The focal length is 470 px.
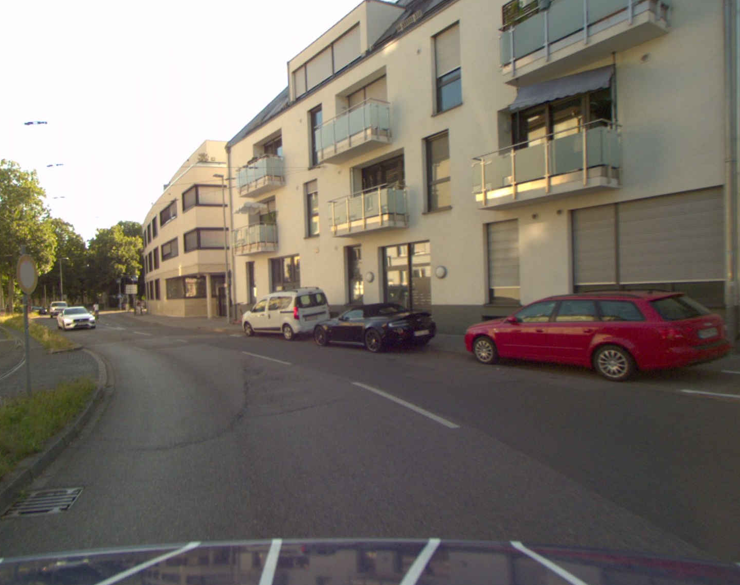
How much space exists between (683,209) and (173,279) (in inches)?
1403

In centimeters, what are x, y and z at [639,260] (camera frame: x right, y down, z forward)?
(576, -69, 1189)

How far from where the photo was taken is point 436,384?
30.8ft

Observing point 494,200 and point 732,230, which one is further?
point 494,200

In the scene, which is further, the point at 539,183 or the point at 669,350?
the point at 539,183

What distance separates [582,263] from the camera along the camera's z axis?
502 inches

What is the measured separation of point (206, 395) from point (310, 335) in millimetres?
8688

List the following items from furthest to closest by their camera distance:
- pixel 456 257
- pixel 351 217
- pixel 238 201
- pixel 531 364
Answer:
pixel 238 201 > pixel 351 217 > pixel 456 257 > pixel 531 364

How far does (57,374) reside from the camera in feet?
33.8

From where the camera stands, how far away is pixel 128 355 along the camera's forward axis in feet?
44.6

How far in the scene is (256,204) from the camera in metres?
24.3

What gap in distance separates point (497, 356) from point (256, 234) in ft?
49.1

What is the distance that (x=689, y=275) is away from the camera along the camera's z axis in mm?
11262

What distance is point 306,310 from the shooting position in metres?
16.5

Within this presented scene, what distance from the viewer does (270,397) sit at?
8.10 m

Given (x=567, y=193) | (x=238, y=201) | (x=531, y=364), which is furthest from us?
(x=238, y=201)

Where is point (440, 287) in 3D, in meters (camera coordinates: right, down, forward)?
(2.00, -0.16, 15.59)

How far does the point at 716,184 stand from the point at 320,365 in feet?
29.0

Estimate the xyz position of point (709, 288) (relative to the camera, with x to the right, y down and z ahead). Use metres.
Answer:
(6.60, -0.06, 11.03)

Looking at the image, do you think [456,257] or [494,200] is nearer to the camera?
[494,200]

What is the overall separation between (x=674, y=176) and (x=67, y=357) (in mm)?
16632

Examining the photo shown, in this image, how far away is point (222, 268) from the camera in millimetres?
31474

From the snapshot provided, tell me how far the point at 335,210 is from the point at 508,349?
9712 mm
